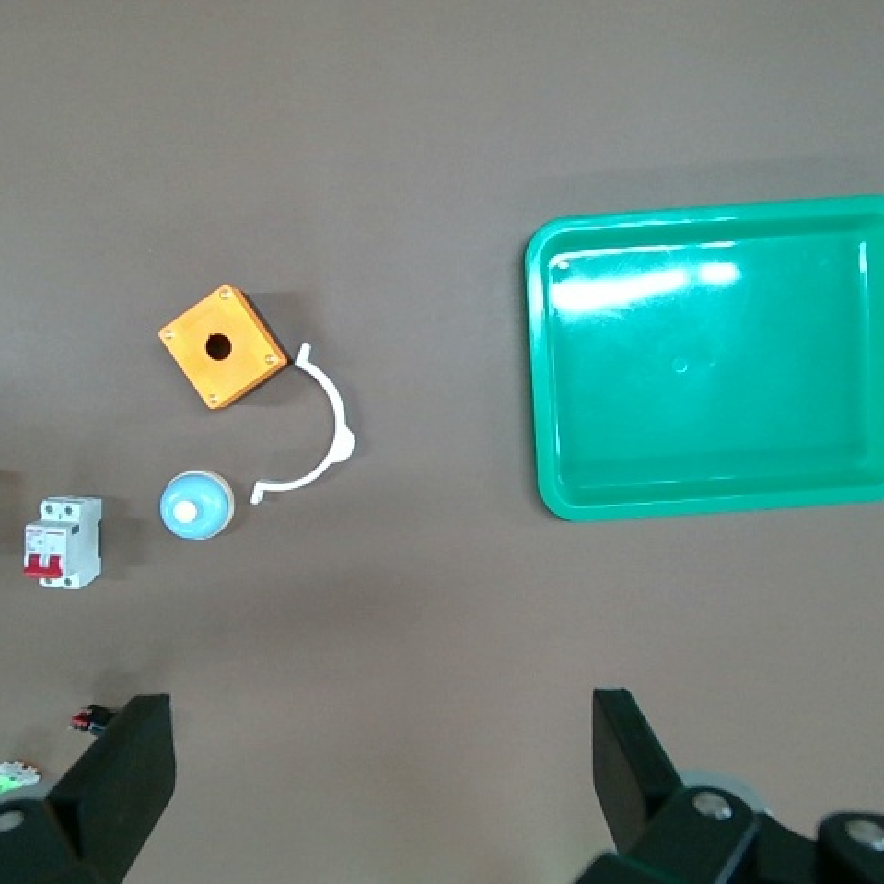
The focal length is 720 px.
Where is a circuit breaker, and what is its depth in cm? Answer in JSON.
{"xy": [63, 557], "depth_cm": 60.2}
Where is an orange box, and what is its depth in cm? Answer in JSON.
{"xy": [218, 341], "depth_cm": 59.2}
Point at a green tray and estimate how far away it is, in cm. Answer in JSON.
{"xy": [726, 348], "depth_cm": 64.0}
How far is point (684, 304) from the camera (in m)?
0.637
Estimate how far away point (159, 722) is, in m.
0.142
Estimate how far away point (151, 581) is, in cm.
67.1
